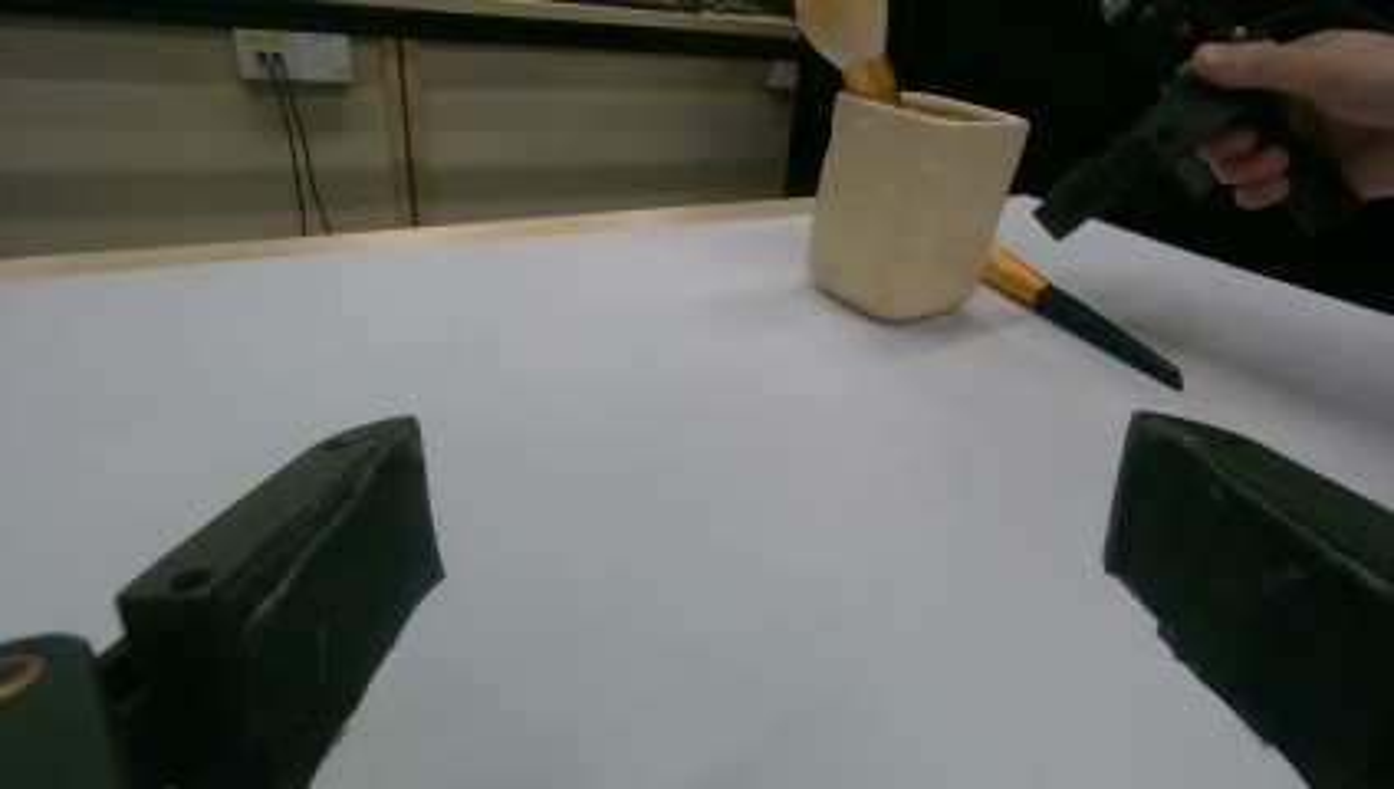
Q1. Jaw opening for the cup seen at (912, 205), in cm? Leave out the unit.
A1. 9.5

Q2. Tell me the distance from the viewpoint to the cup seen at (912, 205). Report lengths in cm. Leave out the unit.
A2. 35.7

